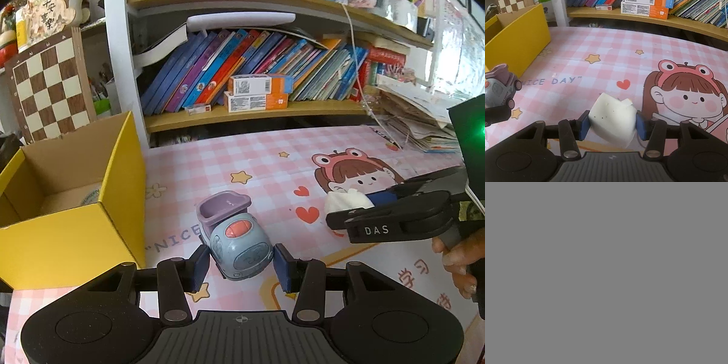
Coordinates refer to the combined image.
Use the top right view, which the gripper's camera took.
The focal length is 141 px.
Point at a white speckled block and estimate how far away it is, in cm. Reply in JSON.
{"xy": [613, 118], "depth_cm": 13.0}
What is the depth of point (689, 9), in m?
0.373
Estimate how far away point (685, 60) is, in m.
0.305
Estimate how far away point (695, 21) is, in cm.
39.1
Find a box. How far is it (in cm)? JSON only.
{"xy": [512, 43], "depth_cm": 24.0}
